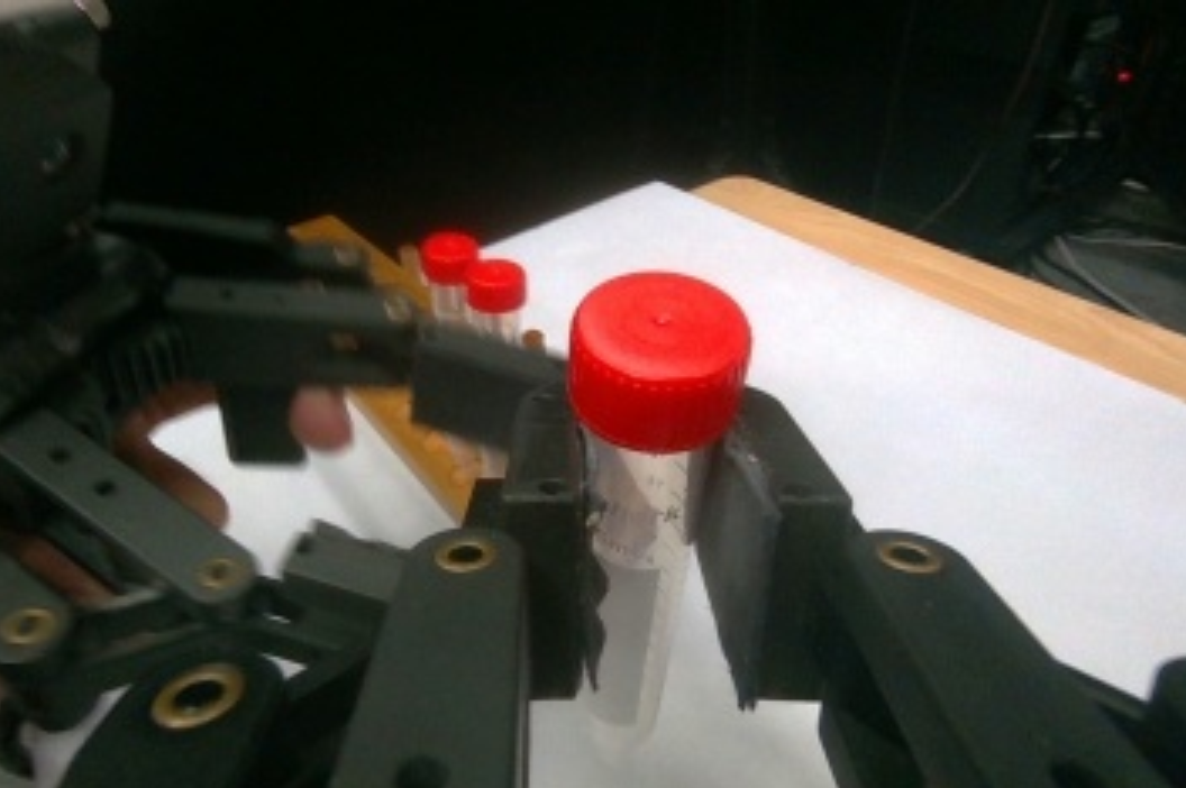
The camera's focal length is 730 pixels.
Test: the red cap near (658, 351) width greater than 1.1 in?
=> no
